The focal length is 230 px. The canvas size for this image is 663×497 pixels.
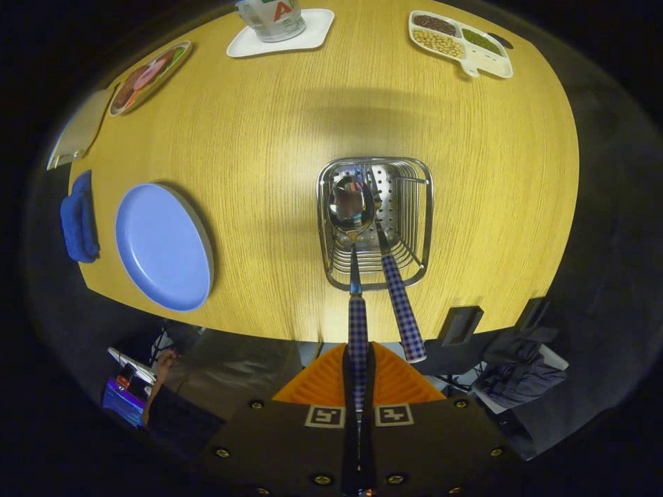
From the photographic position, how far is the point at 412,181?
0.211 metres

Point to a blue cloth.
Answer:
(79, 224)

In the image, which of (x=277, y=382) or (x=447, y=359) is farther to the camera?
(x=447, y=359)

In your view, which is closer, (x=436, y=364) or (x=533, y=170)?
(x=533, y=170)

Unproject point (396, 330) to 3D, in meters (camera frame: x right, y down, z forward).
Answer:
(0.094, 0.141, 0.306)

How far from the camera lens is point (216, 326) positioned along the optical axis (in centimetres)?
32.3

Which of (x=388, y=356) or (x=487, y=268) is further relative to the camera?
(x=487, y=268)

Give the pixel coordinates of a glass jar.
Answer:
(272, 17)

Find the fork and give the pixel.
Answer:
(402, 310)

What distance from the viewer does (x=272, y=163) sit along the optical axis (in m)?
0.225

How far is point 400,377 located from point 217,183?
0.276m

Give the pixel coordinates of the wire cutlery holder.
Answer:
(426, 228)

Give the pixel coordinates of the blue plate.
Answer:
(164, 245)

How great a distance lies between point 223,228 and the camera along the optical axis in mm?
257

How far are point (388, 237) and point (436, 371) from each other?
0.779 m

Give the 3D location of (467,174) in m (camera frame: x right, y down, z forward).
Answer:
(0.153, -0.100, 0.213)

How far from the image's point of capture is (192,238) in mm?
257

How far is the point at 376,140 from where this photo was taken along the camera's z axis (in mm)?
209

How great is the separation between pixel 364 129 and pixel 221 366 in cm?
52.0

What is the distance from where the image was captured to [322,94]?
191 millimetres

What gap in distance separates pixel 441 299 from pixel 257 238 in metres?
0.259

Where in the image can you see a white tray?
(320, 31)

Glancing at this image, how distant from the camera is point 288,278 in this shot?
0.277 meters
